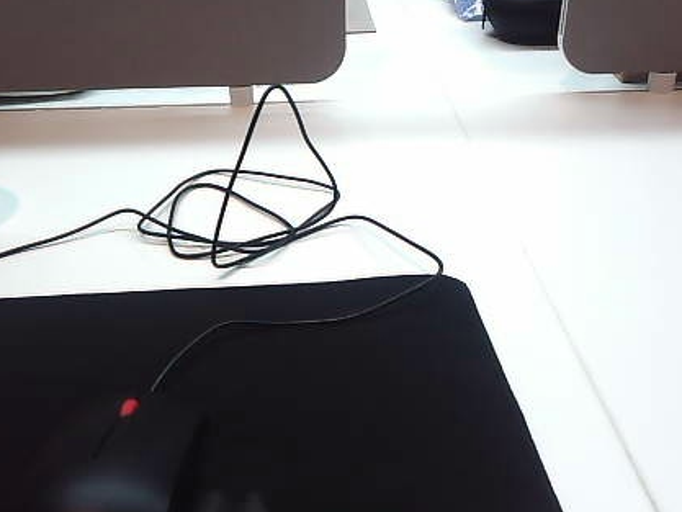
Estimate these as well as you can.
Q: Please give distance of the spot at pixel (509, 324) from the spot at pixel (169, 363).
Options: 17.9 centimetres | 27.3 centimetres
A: 17.9 centimetres
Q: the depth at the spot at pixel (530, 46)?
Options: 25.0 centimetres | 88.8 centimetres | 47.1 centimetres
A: 88.8 centimetres
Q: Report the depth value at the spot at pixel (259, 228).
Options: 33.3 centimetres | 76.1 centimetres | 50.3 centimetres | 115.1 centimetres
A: 50.3 centimetres
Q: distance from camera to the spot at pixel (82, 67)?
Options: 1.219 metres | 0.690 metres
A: 0.690 metres
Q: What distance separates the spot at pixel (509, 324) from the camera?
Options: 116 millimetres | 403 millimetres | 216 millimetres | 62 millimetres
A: 403 millimetres
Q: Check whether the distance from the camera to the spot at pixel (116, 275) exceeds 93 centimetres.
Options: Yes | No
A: No
